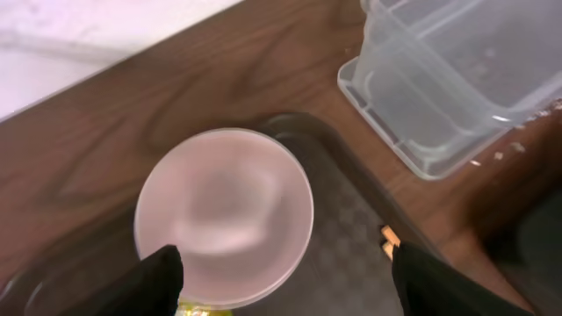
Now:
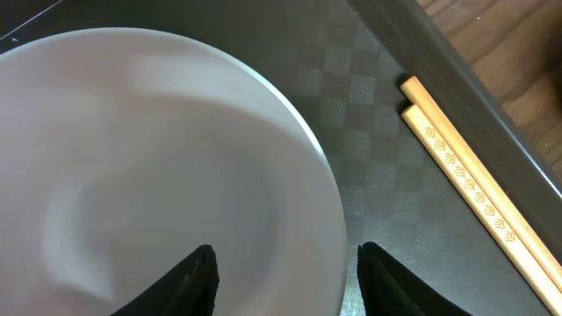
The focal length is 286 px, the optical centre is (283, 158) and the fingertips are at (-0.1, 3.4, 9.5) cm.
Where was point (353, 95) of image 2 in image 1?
[354, 235]
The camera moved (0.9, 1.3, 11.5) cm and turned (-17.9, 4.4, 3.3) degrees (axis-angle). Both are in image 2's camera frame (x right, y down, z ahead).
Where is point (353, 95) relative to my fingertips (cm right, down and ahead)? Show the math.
In image 1: (354, 235)
Lens distortion: small
With the camera's turn undone = (354, 235) rotated by (17.9, -4.4, -3.3) degrees = (331, 140)
Disparity in y = 140 - 95 = 45 px
Pixels from centre = 140 - 158 = -18 px
Depth = (focal length * move down - pixels from centre * move ahead) / disparity = (286 * 1.3 - (-18) * 11.5) / 45 = (371.8 - (-207)) / 45 = 578.8 / 45 = 12.9 cm
Right of the camera = (x - centre x) * depth / focal length = (353 - 283) * 12.9 / 286 = 3.2 cm
Down from the camera = (y - centre y) * depth / focal length = (95 - 158) * 12.9 / 286 = -2.8 cm
Offset = (right, down, depth) - fingertips = (3.2, -2.8, 12.9) - (-0.1, 3.4, 9.5) = (3.3, -6.2, 3.4) cm
Would closing now pinch that exact spot? no
